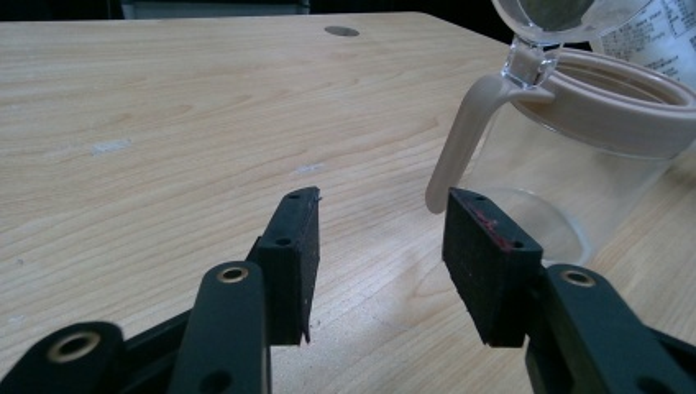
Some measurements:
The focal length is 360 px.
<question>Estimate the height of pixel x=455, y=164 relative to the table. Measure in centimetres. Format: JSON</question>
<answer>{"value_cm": 5.1}</answer>
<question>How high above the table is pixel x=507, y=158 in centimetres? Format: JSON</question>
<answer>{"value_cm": 5.0}</answer>
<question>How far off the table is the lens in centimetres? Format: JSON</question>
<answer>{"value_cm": 13.7}</answer>
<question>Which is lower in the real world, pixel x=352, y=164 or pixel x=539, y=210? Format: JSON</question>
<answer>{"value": "pixel x=352, y=164"}</answer>
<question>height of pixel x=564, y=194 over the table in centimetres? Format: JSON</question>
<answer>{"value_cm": 4.8}</answer>
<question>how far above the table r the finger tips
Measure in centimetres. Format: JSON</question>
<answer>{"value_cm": 6.1}</answer>
